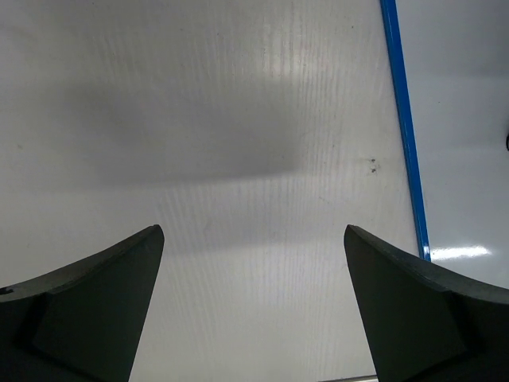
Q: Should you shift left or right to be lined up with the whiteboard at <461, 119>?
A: right
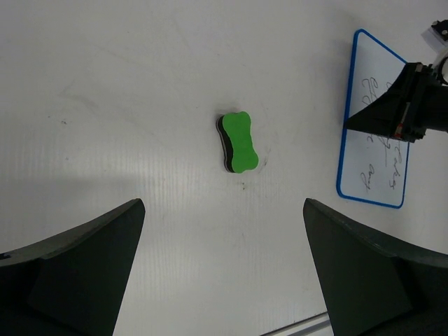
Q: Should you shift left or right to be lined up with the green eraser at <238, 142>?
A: right
